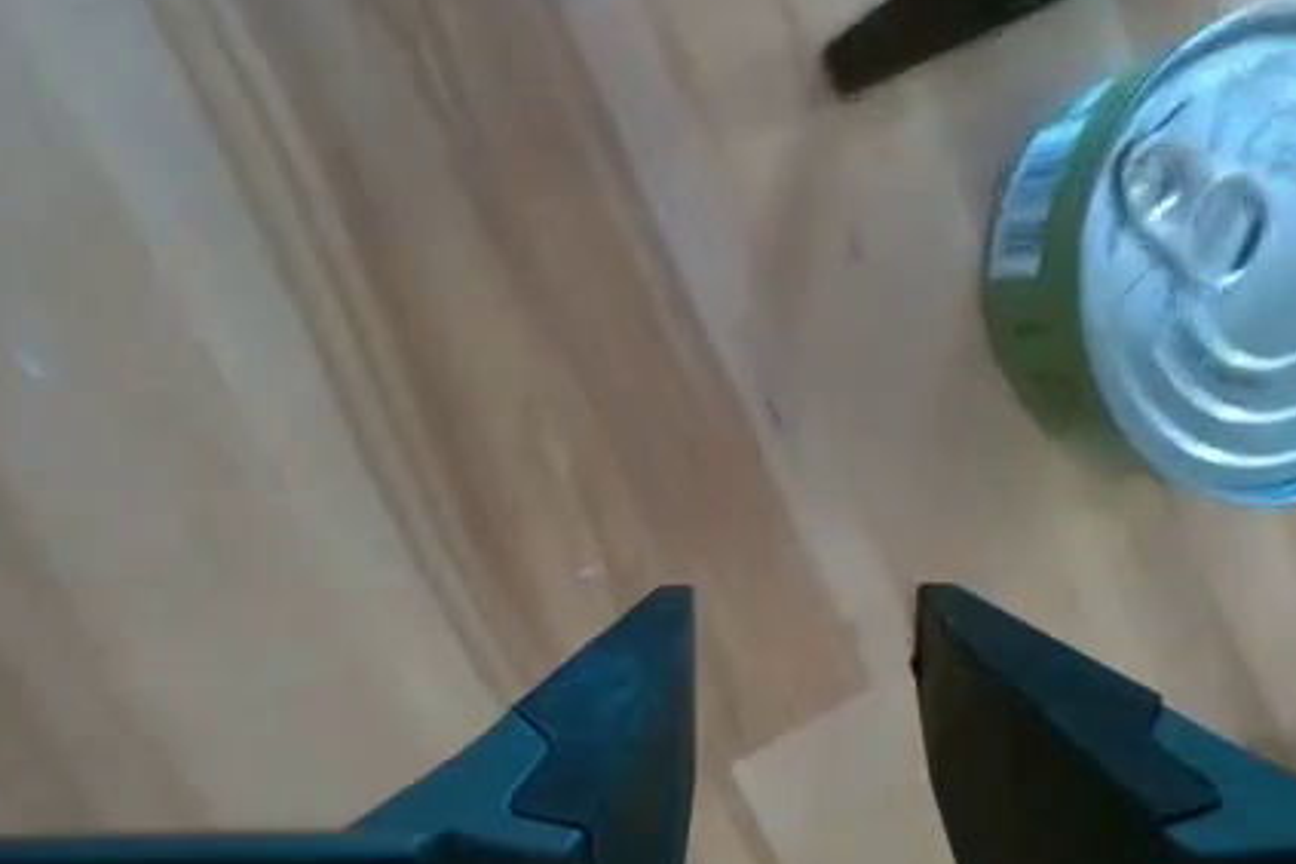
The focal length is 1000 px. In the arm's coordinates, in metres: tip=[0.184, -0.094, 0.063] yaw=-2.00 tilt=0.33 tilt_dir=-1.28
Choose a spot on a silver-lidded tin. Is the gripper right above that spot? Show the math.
Silver-lidded tin: pixel (1236, 243)
Spot straight below the gripper: (678, 497)
Gap right in the image ≈ 0.090 m
Gap up in the image ≈ 0.047 m
Image right, in the arm's axes = (cos(yaw), sin(yaw)) = (cos(-2.00), sin(-2.00)) = (-0.416, -0.909)
Image up, in the arm's axes = (-sin(yaw), cos(yaw)) = (0.909, -0.416)
Move = gap right * image right + gap up * image up = 0.090 * (-0.416, -0.909) + 0.047 * (0.909, -0.416) = (0.005, -0.101) m
New position = tip + move = (0.184, -0.094) + (0.005, -0.101) = (0.189, -0.195) m
Distance to move = sqrt(0.005^2 + (-0.101)^2) = 0.101 m
Lined up (within 0.02 m)? 0.101 >= 0.02, so no
